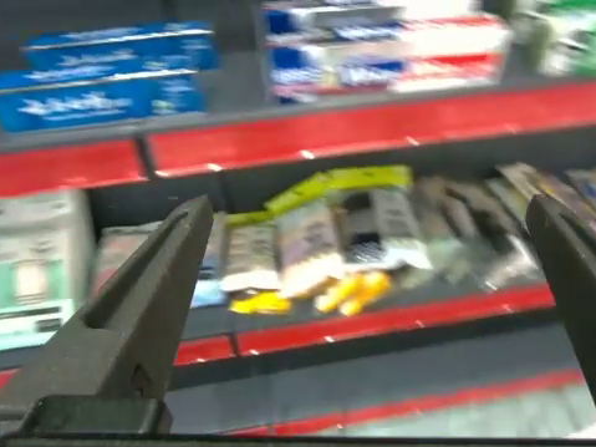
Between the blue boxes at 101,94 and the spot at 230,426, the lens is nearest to the blue boxes at 101,94.
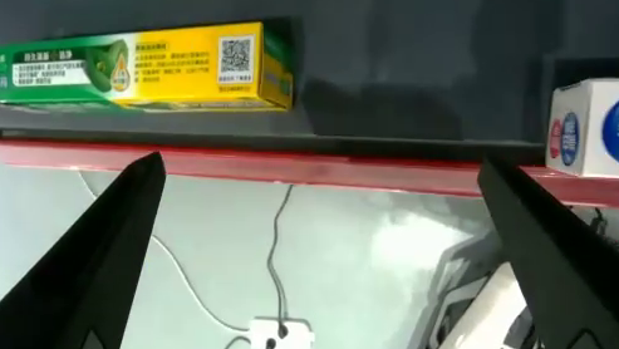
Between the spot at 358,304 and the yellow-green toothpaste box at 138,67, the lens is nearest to the yellow-green toothpaste box at 138,67.
